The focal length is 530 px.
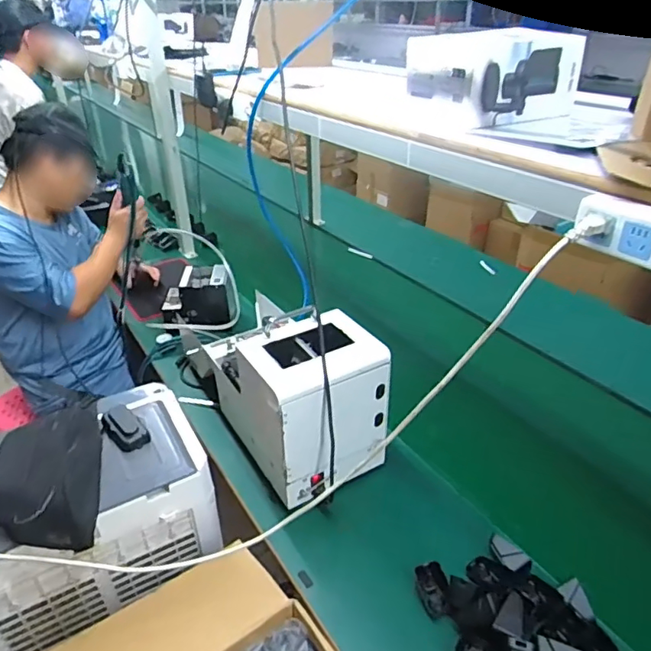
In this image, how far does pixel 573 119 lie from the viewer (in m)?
0.854

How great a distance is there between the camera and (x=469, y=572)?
0.951m

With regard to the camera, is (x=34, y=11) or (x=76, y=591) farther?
(x=34, y=11)

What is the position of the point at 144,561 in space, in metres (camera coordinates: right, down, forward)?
(-0.341, 0.444, 0.981)

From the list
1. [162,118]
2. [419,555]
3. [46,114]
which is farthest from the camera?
[162,118]

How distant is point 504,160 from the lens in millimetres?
696

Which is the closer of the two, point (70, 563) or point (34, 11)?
point (70, 563)

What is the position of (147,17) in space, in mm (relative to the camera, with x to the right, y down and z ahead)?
(-587, -1017, 1750)

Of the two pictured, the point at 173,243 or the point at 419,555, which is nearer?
the point at 419,555

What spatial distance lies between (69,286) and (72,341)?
8.76 inches

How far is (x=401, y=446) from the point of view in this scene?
115.1 cm

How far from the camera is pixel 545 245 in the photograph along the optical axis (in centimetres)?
270.0

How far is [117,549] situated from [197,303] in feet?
2.663

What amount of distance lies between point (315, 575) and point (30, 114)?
1455 millimetres

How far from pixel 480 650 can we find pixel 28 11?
281.0 cm

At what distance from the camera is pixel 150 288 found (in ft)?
6.235

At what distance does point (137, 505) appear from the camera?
2.882ft

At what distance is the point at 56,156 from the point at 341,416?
4.035 feet

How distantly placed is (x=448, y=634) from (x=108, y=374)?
1.330 meters

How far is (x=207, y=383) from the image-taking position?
137.6cm

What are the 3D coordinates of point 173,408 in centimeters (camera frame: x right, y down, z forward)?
(-31.3, 17.1, 107.8)

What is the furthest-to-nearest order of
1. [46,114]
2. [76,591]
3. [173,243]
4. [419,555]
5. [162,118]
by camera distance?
[173,243], [162,118], [46,114], [419,555], [76,591]

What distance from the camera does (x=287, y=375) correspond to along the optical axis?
895 mm
